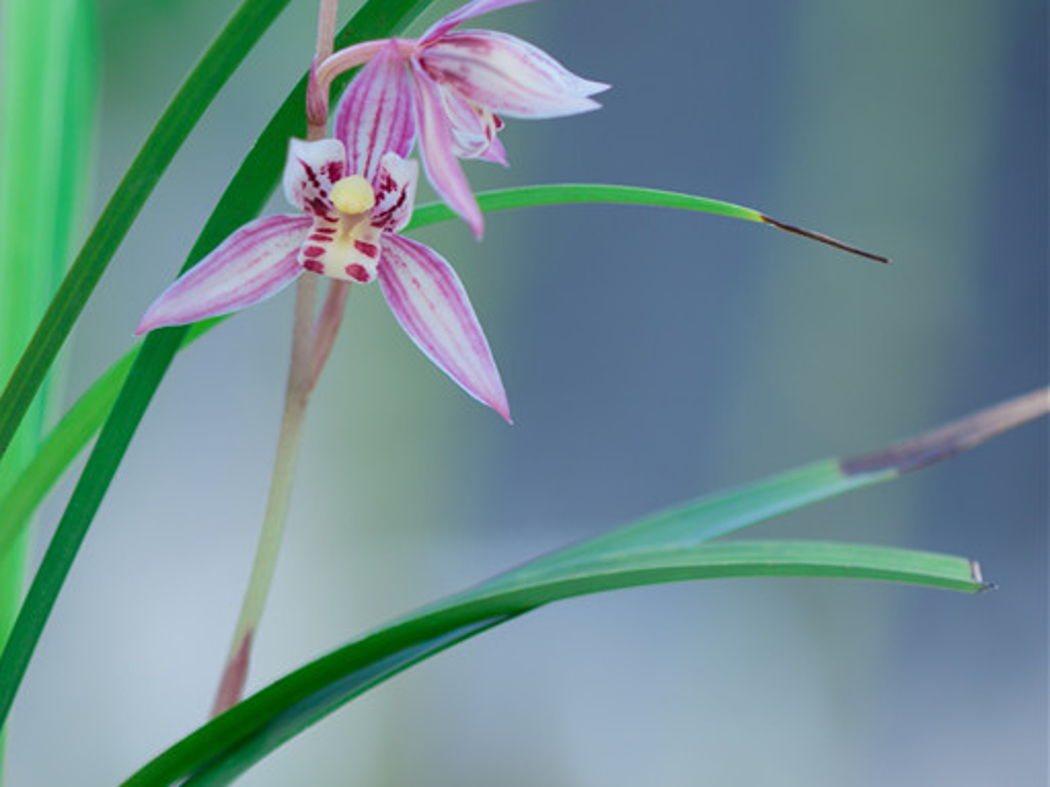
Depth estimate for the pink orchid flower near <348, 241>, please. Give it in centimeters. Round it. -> Approximately 33 centimeters
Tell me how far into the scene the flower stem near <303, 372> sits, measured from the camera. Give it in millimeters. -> Approximately 356 millimeters
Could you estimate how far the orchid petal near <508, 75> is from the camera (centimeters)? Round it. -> Approximately 32 centimeters
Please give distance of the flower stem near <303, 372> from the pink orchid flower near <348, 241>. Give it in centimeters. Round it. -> Approximately 4 centimeters
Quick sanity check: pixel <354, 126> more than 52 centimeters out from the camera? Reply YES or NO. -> NO
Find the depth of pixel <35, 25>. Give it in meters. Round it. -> Approximately 0.42 meters
